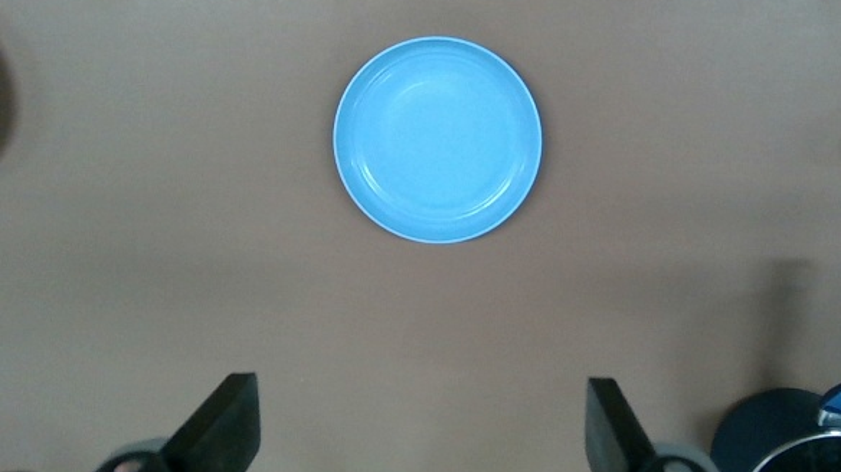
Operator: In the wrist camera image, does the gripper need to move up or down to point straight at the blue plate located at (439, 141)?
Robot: up
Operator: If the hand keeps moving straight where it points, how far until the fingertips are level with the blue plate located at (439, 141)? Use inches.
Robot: 15.6 in
